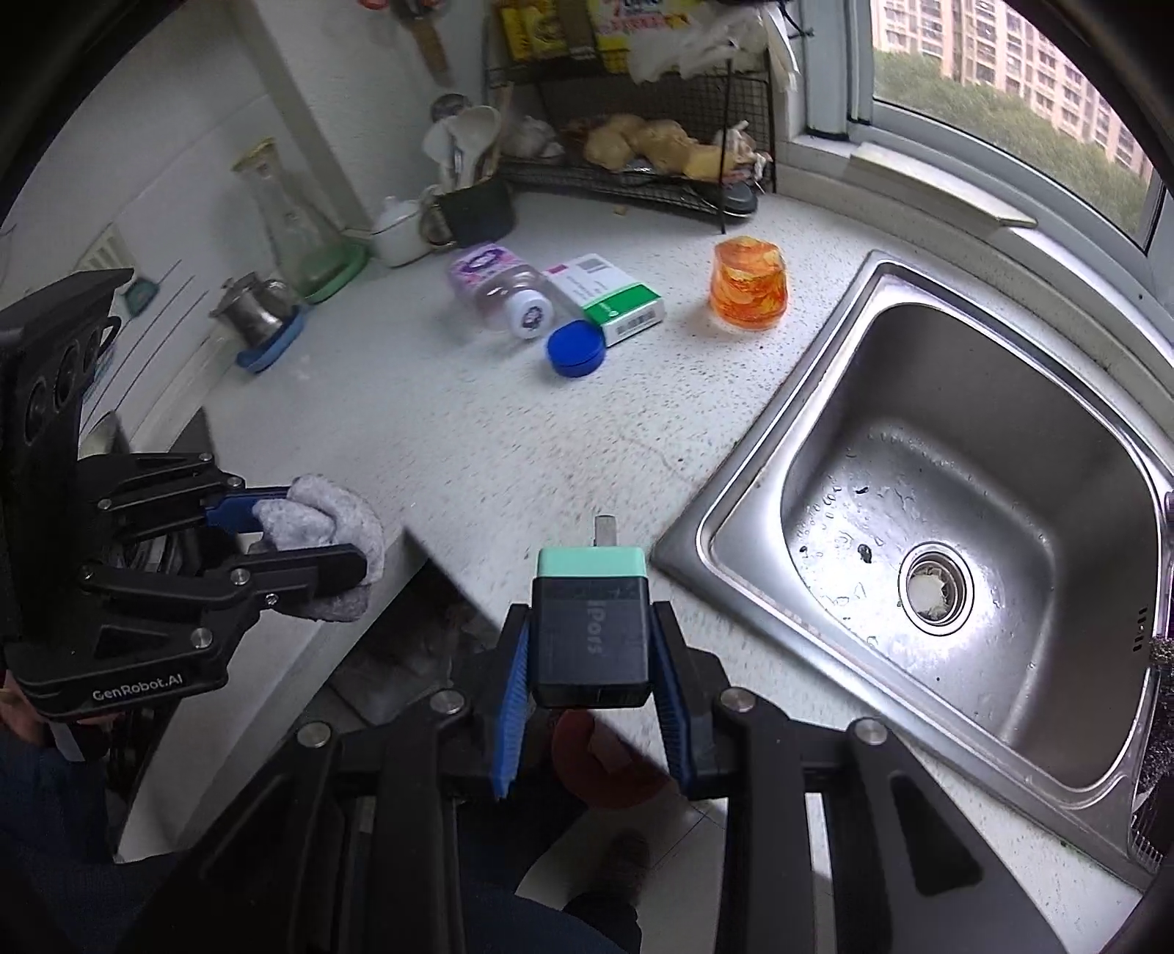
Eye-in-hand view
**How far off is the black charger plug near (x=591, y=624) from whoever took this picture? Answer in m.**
Approximately 0.104 meters.

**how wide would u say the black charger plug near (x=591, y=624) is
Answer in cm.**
Somewhere near 2.9 centimeters.

